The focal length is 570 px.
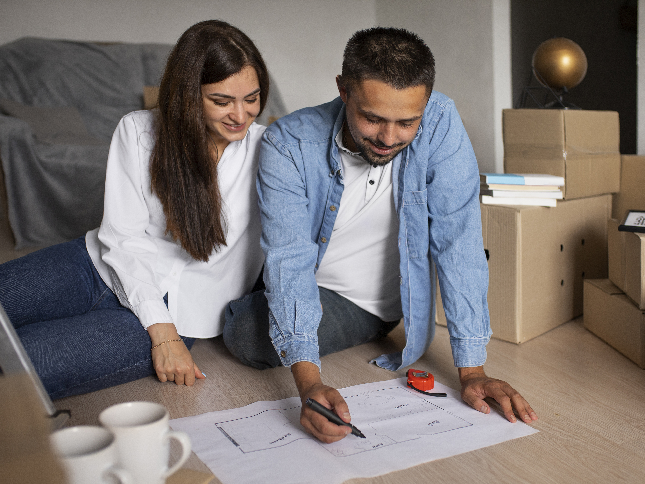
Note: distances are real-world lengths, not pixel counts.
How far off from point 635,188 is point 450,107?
105cm

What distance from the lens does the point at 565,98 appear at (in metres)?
4.57

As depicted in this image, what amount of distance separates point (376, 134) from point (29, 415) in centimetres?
79

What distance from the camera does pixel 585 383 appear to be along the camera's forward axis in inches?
51.3

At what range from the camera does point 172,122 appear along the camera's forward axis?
1.30 m

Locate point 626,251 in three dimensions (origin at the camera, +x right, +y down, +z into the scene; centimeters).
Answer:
(79, 2, 148)

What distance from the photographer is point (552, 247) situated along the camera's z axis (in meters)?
1.69

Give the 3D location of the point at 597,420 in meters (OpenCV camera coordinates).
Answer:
(0.54, 0.35, 1.11)

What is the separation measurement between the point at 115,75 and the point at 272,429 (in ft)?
12.7

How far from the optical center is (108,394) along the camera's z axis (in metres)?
1.27

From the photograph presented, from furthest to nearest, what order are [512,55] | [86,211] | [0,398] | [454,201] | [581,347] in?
1. [512,55]
2. [86,211]
3. [581,347]
4. [454,201]
5. [0,398]

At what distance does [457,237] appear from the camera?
122 cm

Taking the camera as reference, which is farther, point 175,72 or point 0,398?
point 175,72

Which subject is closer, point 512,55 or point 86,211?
point 86,211

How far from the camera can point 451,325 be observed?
3.92ft

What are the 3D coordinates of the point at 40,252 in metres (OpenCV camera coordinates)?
(-0.69, 0.03, 1.40)

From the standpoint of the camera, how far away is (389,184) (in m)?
1.29

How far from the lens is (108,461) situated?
511 millimetres

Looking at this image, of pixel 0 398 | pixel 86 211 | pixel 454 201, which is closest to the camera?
pixel 0 398

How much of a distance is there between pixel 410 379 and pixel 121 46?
397 cm

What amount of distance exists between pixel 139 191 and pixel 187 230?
0.49 ft

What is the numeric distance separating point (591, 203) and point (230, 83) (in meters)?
1.25

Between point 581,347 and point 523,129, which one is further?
point 523,129
